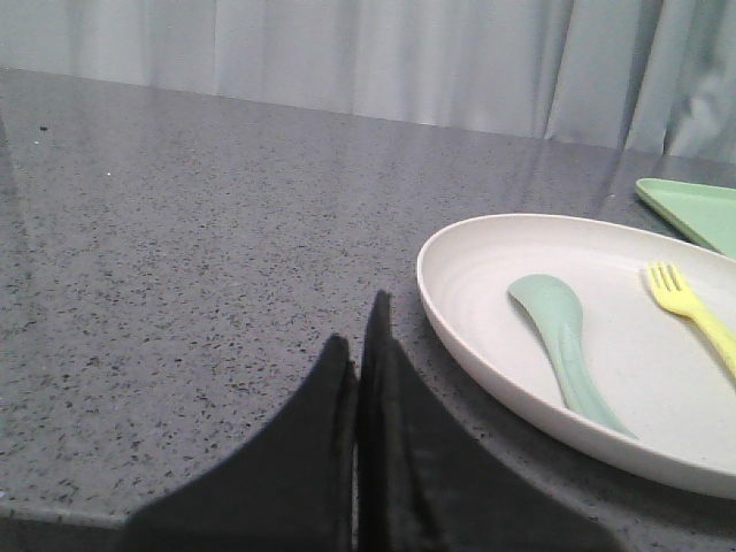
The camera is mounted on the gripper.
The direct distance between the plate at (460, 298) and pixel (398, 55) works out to 0.498m.
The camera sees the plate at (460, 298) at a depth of 0.318m.
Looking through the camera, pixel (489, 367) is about 0.225m away.
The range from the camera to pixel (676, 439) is 0.240m.
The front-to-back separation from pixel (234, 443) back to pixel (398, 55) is 0.515m.
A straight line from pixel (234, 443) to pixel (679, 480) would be 0.161m long.
